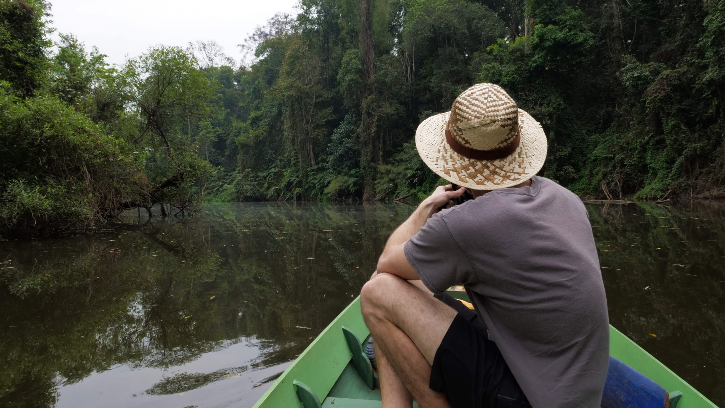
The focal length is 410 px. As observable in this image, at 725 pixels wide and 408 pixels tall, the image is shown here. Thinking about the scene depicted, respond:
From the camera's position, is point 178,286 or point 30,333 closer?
point 30,333

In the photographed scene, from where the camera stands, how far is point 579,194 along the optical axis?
53.0 feet

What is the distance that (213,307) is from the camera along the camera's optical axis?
12.4 ft

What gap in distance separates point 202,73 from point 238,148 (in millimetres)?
24499

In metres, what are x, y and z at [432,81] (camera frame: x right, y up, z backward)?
(3.95, 6.85, -23.00)

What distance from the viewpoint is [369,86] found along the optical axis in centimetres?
2494

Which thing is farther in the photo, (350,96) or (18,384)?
(350,96)

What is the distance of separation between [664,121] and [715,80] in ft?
6.41

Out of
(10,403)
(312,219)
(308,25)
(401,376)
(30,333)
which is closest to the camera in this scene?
(401,376)

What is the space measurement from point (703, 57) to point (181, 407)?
1638 cm

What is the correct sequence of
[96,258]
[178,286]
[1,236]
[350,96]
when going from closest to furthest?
1. [178,286]
2. [96,258]
3. [1,236]
4. [350,96]

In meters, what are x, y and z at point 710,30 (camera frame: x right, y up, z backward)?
(9.76, 4.85, -11.48)

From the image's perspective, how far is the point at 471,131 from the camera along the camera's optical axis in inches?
51.2

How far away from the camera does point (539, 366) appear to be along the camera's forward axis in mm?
1104

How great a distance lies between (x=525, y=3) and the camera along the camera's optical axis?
1962cm

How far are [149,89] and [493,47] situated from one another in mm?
15109

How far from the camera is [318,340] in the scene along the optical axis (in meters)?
1.95

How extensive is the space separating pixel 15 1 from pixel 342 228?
874 cm

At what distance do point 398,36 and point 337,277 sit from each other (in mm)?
26030

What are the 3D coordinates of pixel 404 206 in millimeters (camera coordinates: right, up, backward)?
(1814, -119, -17531)

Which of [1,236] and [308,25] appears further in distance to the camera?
[308,25]

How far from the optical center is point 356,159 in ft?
86.6

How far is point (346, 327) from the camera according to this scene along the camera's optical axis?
2295 mm
